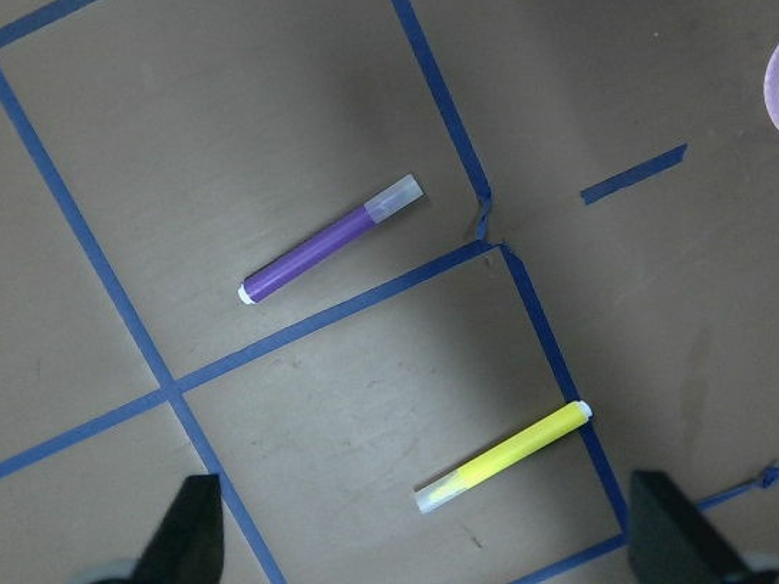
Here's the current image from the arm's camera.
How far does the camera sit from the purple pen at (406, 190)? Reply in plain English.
I'd estimate 16 inches.
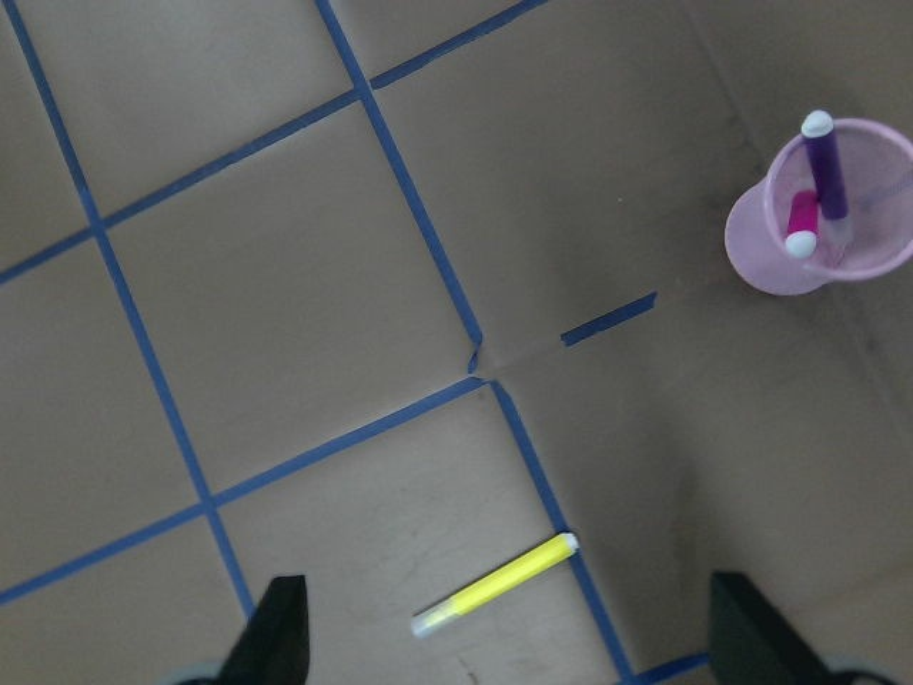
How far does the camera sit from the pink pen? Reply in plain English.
I'd estimate 15 inches.
